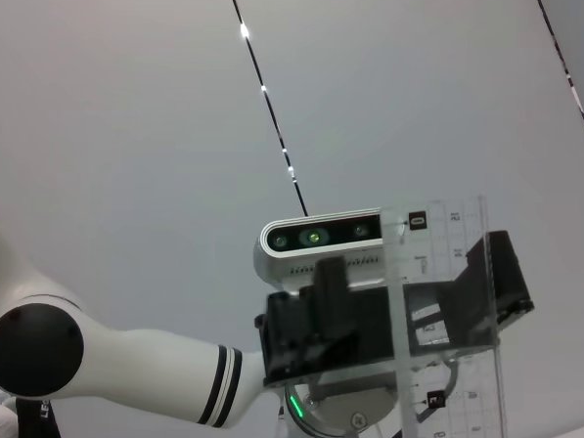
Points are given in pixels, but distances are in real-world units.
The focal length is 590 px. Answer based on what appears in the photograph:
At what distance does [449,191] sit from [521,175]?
98mm

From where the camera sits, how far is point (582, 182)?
78.6 centimetres

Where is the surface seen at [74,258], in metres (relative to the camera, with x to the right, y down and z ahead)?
(-0.285, 0.052, 0.790)

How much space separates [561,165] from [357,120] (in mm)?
279

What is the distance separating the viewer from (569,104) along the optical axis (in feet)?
2.609

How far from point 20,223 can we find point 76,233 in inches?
2.98

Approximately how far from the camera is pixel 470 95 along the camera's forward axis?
0.801 meters

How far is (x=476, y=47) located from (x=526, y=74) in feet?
0.251

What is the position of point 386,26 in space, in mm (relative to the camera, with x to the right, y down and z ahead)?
(130, -263, 812)

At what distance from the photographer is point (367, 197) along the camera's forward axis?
2.606ft

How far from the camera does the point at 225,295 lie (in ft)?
2.576

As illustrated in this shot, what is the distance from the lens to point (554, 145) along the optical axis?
0.791 metres

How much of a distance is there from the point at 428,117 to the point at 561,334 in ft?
1.097

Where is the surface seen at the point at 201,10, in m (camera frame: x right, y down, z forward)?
(-0.124, -0.286, 0.819)

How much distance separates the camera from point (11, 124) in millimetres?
807

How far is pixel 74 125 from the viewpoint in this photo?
2.647ft

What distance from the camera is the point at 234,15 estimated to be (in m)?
0.819

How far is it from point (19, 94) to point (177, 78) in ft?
0.693
